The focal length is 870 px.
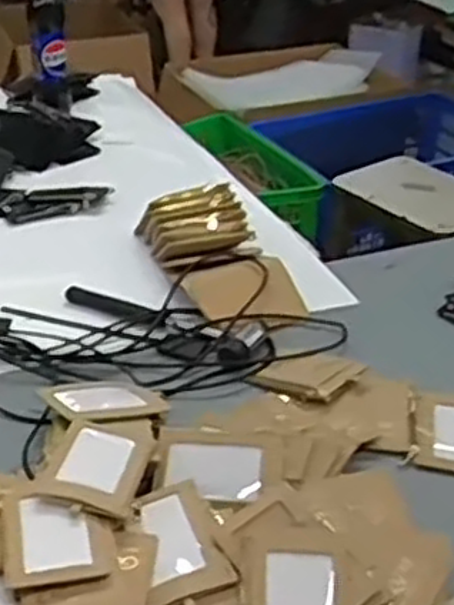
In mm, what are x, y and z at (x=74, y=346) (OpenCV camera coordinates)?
(-153, 44, 874)

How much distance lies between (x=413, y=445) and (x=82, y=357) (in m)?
0.333

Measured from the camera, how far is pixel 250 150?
220.2 centimetres

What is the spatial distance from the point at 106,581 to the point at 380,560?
0.202 meters

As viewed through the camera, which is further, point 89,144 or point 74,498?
point 89,144

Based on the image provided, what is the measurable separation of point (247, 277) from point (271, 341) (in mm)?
84

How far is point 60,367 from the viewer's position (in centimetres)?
86.0

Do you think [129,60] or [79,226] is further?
[129,60]

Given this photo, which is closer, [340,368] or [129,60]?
[340,368]

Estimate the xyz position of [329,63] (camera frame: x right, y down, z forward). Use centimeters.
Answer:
(29.7, -69.6, 268.1)

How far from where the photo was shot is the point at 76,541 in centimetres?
61.4

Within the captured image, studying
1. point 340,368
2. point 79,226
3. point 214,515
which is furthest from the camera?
point 79,226

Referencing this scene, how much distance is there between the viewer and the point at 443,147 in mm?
2603

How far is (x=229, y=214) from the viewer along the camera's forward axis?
1.057 m

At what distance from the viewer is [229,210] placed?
3.485 feet

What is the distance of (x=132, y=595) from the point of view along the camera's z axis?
60.1 centimetres

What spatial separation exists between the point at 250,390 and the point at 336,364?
0.280ft

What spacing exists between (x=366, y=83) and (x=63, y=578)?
2289 millimetres

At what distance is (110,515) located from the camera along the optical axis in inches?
25.17

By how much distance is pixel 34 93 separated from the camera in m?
1.419

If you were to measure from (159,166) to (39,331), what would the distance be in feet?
1.430

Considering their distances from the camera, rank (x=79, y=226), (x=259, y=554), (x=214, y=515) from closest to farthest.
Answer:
(x=259, y=554)
(x=214, y=515)
(x=79, y=226)

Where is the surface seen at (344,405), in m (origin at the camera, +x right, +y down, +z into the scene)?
(0.109, 0.096, 0.812)
